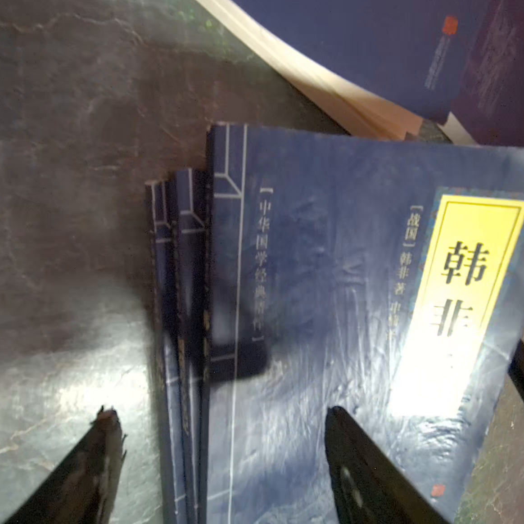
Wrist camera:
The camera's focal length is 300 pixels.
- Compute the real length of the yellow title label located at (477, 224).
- I'd put the yellow title label located at (477, 224) at 92 mm.
